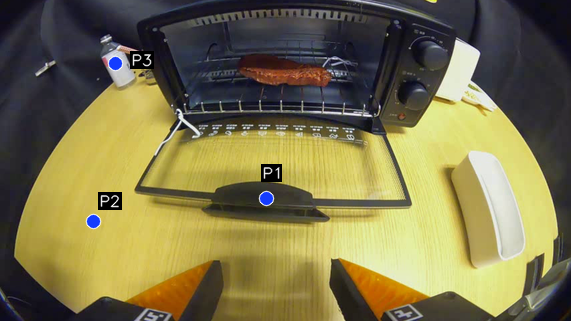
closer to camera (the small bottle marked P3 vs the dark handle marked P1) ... The dark handle
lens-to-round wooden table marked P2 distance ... 21.6 cm
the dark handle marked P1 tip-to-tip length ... 9.0 cm
